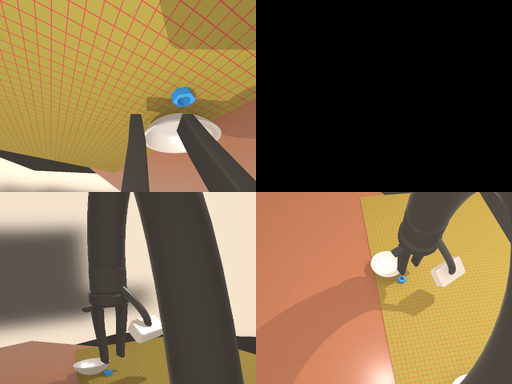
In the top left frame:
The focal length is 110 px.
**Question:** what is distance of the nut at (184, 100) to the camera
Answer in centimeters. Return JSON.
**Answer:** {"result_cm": 10.3}

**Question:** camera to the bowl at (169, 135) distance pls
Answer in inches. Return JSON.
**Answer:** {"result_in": 5.8}

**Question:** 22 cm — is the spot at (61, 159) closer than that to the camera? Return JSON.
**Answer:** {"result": false}

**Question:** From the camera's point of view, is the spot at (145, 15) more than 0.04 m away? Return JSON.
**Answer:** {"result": true}

